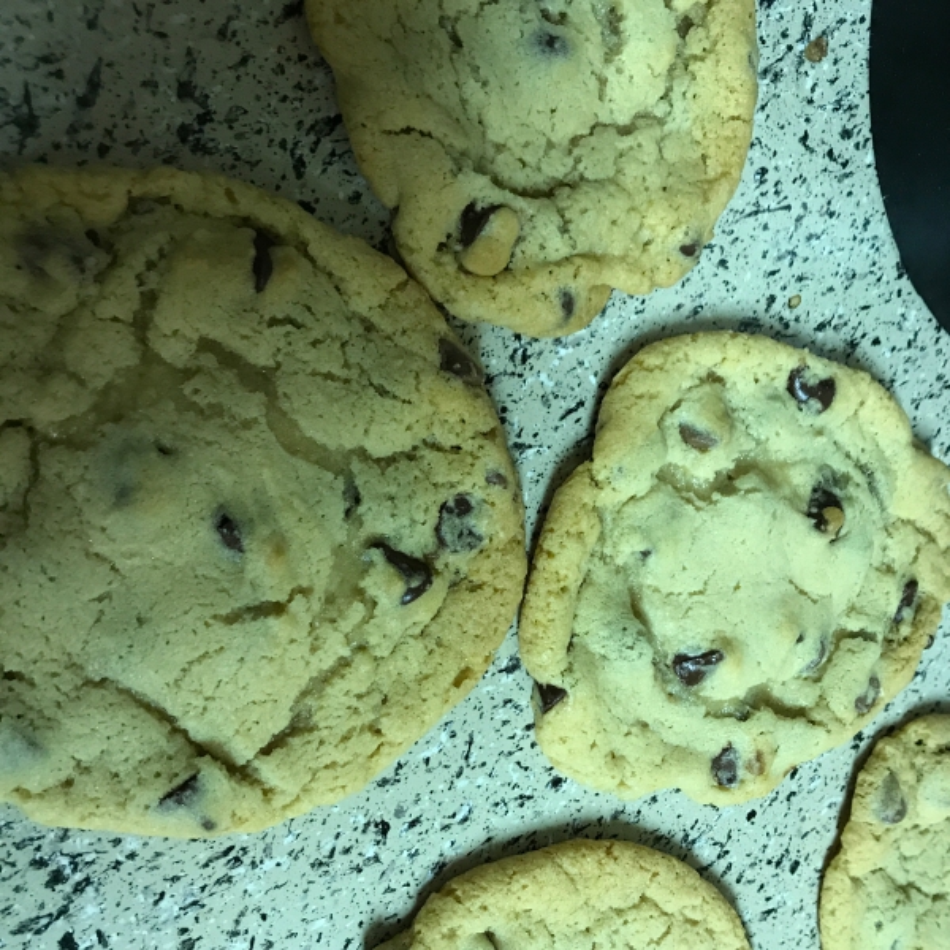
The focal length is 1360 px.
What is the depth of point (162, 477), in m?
0.23
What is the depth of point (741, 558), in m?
0.27
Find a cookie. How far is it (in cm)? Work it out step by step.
Pixel: (577, 904)
Edge pixels: (380, 949), (725, 901)
Span in pixels = sqrt((725 - 380)^2 + (949 - 901)^2) = 348 px
Physical span: about 7.2 cm
Depth = focal length * physical span / span in pixels = 1360 * 7.2 / 348 = 28.1 cm
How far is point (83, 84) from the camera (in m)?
0.24
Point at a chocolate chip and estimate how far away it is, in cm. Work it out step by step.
Pixel: (262, 260)
Edge pixels: (260, 292), (262, 231)
Span in pixels = sqrt((262 - 260)^2 + (292 - 231)^2) = 61 px
Physical span: about 1.1 cm
Depth = focal length * physical span / span in pixels = 1360 * 1.1 / 61 = 24.5 cm
